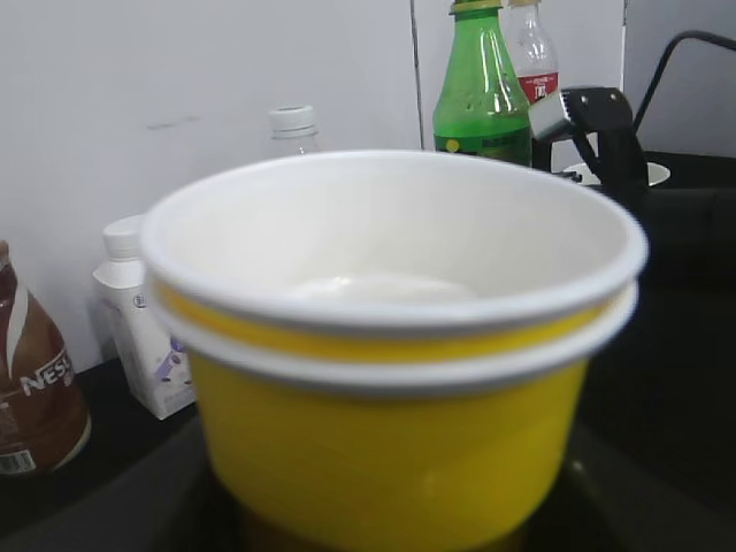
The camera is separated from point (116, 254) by 343 mm.
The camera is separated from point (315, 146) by 415 mm.
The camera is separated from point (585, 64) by 736 mm.
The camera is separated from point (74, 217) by 398 mm.
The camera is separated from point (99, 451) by 332 mm.
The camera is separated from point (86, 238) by 407 mm.
